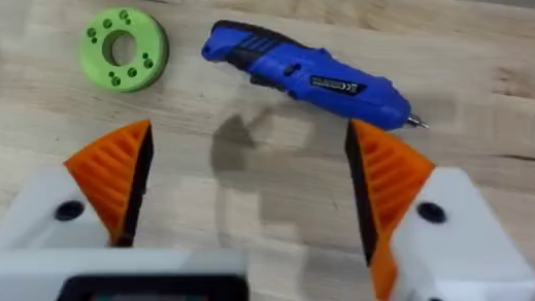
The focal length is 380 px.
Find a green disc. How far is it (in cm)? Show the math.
Position in the image: (127, 78)
Edges: (80, 49), (167, 49)
Size in pixels = 167 - 80 = 87 px
True size ~ 9.0 cm
Depth = focal length * true size / size in pixels = 380 * 9.0 / 87 = 39.3 cm
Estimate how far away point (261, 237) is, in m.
0.386
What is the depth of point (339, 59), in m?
0.385
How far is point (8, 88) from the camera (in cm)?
41.7
